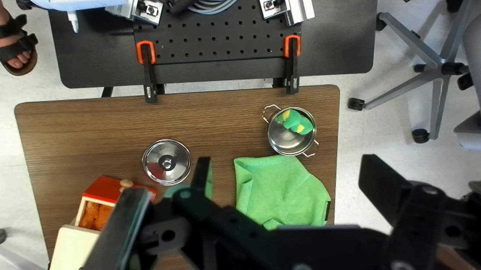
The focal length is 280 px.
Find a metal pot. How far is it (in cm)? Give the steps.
Pixel: (291, 143)
Endpoints: (267, 129), (316, 132)
Span in pixels = √((316 - 267)² + (132 - 129)²) = 49 px
Actual span ≈ 9.4 cm
Depth = focal length × actual span / span in pixels = 280 × 9.4 / 49 = 53.7 cm
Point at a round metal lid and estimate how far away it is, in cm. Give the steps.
Pixel: (166, 158)
Endpoints: (146, 150), (188, 173)
Span in pixels = √((188 - 146)² + (173 - 150)²) = 48 px
Actual span ≈ 9.3 cm
Depth = focal length × actual span / span in pixels = 280 × 9.3 / 48 = 54.2 cm
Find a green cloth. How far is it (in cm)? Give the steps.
Pixel: (283, 195)
Endpoints: (236, 194), (325, 189)
Span in pixels = √((325 - 236)² + (194 - 189)²) = 89 px
Actual span ≈ 18.9 cm
Depth = focal length × actual span / span in pixels = 280 × 18.9 / 89 = 59.5 cm
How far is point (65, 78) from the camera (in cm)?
49.7
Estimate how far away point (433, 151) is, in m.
1.338
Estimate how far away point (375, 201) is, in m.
0.144
